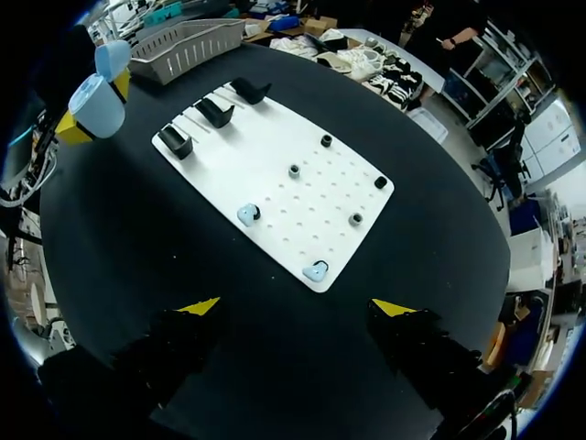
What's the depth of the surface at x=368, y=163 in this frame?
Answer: 21.6 cm
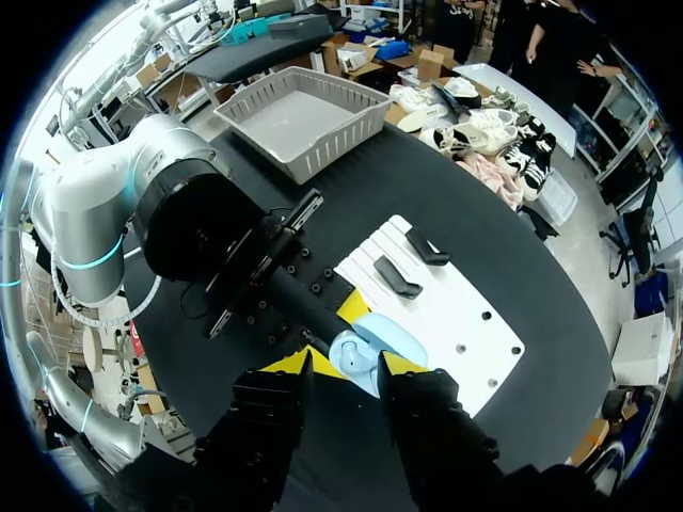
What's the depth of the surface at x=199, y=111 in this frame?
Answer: 176.6 cm
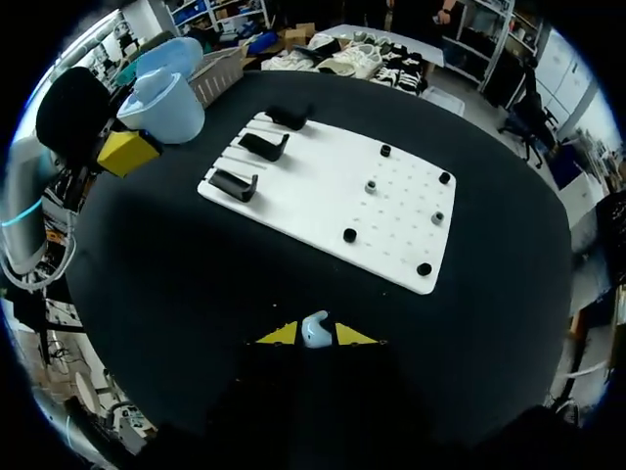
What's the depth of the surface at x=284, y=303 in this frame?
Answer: 19.2 cm
